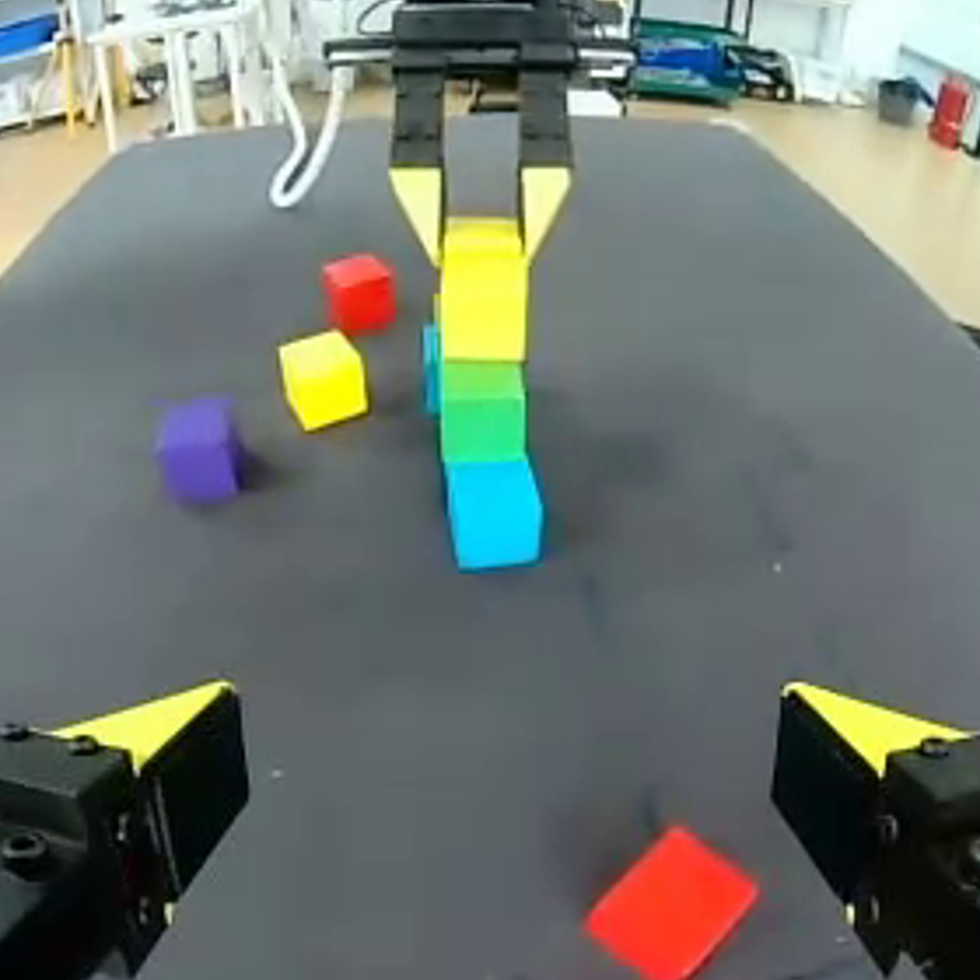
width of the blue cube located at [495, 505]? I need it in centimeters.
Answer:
3.2 centimeters
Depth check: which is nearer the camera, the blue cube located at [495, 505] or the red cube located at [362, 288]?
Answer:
the blue cube
